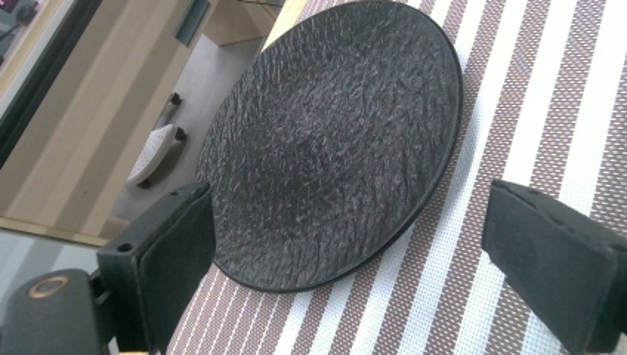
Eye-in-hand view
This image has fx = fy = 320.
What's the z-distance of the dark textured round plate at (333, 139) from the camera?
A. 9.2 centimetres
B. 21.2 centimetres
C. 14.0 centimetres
B
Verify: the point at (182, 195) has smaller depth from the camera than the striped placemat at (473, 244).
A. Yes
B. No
A
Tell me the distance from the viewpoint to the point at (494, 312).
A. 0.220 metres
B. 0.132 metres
B
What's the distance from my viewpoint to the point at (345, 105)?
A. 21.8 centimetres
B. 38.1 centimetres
A
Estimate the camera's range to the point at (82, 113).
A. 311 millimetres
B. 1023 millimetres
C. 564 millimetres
B
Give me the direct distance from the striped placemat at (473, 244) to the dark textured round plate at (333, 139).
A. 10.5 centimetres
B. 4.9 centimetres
A
